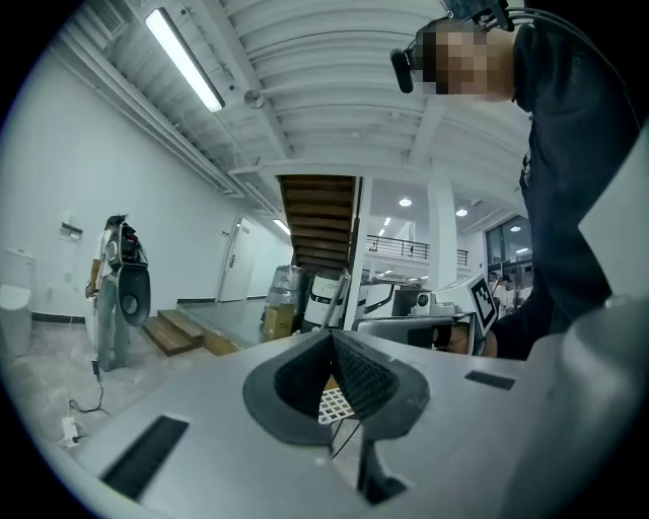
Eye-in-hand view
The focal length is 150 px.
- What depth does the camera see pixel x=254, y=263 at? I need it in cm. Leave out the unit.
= 394.2
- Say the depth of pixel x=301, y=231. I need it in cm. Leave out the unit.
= 308.4
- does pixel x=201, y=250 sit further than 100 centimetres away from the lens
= Yes.
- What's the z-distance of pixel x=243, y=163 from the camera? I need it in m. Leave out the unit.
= 2.175
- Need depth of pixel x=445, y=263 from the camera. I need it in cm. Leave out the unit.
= 136.6
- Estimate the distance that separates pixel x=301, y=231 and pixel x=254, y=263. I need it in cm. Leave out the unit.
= 183.5
